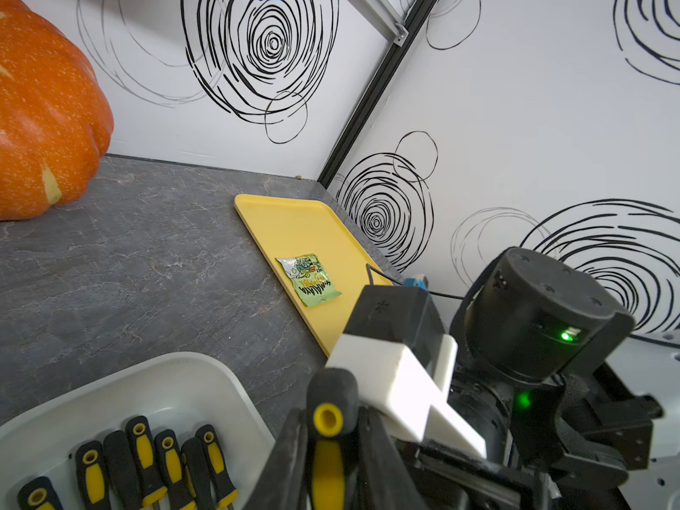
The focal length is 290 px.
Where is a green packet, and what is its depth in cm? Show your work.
Position in the image: (304, 270)
Opposite edges: (295, 257), (324, 301)
Size in the image = √((324 - 295)² + (301 - 257)²) = 53 px
Real size ≈ 8.9 cm
Depth = focal length × real size / size in the image = 290 × 8.9 / 53 = 48.7 cm
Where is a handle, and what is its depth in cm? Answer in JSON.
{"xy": [92, 468], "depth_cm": 20.2}
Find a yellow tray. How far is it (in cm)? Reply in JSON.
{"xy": [293, 227], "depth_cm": 58.3}
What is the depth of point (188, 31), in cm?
44.9
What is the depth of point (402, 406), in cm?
8.9
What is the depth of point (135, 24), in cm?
40.6
